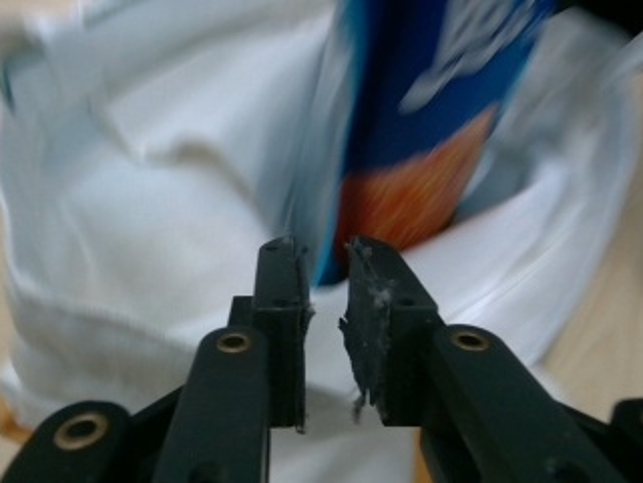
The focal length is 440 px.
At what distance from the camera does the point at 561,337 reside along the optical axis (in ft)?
0.786

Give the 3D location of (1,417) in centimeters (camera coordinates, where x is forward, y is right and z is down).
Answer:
(16.8, -13.1, 7.2)

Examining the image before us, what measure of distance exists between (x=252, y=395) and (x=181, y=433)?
0.035 feet

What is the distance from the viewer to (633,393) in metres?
0.227

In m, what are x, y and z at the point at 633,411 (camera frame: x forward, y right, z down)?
(0.062, 0.042, 0.023)

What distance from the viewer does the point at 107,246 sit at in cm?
20.8

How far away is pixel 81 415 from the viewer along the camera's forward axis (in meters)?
0.057

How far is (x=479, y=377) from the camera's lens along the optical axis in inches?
2.50

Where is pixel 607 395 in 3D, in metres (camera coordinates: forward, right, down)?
(0.222, 0.139, 0.075)

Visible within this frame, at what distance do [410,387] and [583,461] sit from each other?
1.24 inches

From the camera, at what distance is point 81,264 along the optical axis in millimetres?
203

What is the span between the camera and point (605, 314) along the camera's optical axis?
255mm

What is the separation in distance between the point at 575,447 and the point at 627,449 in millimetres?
12

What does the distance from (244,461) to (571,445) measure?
0.123 feet

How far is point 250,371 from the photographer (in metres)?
0.064

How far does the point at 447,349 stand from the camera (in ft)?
0.227

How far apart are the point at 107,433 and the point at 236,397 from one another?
17 millimetres
